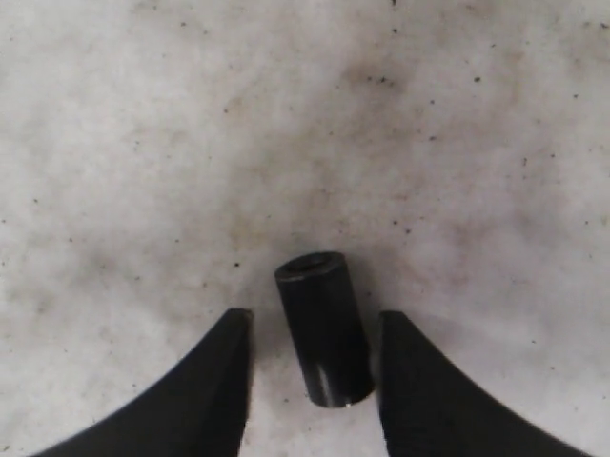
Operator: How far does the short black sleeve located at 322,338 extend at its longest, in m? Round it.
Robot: 0.04 metres
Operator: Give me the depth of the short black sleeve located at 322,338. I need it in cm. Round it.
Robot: 11 centimetres
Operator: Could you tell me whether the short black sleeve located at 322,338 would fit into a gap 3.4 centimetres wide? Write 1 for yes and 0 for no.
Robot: 1
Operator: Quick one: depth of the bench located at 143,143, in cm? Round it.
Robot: 12 centimetres
